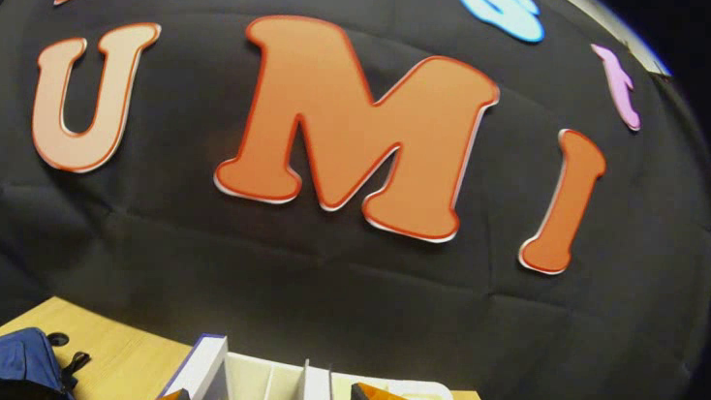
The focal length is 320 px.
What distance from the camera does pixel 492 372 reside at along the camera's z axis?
1.872 ft

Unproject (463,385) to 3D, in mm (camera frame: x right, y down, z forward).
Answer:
(294, 454, 575)

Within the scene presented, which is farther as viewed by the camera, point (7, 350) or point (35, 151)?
point (35, 151)

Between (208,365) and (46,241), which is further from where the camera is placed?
(46,241)

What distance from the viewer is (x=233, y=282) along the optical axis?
0.44 meters

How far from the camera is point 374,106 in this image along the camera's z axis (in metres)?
0.40

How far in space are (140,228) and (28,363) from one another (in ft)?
1.01

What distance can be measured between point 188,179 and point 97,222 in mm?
211

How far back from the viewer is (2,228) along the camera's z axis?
338mm

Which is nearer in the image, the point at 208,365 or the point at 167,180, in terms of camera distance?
the point at 208,365

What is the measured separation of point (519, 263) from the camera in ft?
1.64

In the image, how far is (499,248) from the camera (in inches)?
19.11

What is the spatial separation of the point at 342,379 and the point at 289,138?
0.36 metres

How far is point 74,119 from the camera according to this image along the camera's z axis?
34.1cm

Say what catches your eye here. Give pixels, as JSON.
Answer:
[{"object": "blue schoolbag", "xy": [0, 362]}]

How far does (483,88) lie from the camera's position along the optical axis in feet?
1.39

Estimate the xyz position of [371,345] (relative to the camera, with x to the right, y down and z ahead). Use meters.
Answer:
(0.043, 0.289, 0.503)

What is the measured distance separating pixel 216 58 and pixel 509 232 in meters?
0.53
